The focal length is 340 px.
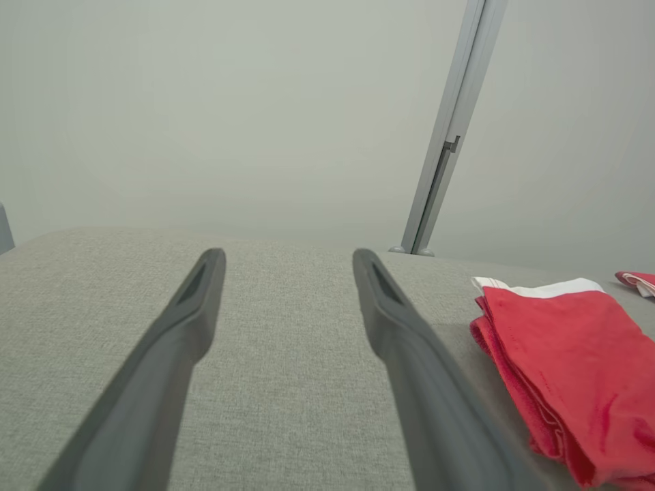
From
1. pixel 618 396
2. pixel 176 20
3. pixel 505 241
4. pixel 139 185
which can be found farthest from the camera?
pixel 505 241

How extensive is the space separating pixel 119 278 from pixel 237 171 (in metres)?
0.425

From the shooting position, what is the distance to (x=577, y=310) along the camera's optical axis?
28.8cm

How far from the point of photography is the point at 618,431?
0.211 metres

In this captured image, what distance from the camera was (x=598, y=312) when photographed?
0.945 ft

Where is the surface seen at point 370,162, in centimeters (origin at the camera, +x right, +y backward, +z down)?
(8.8, -70.8, -17.5)

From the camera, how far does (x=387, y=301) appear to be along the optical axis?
8.3 cm

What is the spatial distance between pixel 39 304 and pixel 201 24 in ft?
1.812

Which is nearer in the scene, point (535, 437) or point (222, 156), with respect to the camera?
point (535, 437)

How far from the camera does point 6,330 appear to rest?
246 millimetres

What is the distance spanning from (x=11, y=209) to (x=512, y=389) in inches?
40.57

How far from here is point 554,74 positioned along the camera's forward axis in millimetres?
649

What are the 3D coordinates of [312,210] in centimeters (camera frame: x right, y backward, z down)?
(-3.5, -75.3, -8.0)

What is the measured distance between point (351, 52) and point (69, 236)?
560 mm

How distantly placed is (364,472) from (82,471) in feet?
0.639

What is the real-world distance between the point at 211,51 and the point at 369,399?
64.5 cm

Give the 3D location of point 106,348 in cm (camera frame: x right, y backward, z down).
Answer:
(-17.2, -24.7, 8.1)

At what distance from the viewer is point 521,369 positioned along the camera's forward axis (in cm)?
23.6

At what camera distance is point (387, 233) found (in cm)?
78.5

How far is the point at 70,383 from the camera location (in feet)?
0.707

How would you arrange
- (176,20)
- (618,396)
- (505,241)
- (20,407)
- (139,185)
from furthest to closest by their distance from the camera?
(505,241), (139,185), (176,20), (618,396), (20,407)

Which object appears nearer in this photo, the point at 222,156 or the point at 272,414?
the point at 272,414

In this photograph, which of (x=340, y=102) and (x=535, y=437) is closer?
(x=535, y=437)
